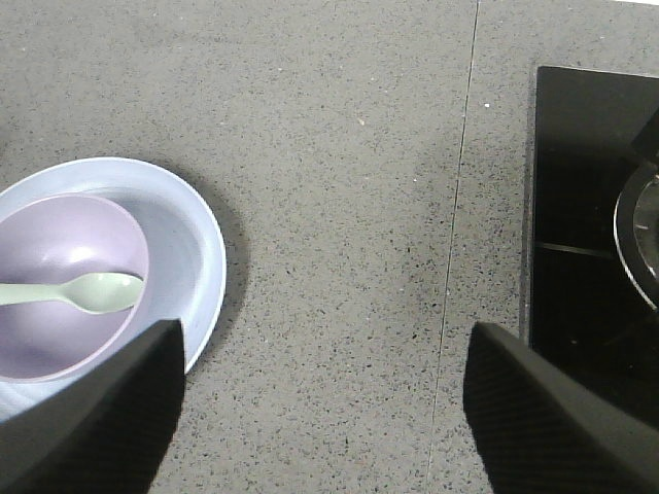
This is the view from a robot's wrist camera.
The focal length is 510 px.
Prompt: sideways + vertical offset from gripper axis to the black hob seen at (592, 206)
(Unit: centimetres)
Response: Right by 21.3 cm, then down by 5.8 cm

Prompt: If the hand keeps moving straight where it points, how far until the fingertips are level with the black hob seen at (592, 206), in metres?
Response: About 0.286 m

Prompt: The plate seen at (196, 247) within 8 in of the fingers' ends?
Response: No

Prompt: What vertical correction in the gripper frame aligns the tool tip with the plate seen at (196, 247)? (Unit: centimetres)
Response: Down by 8.5 cm

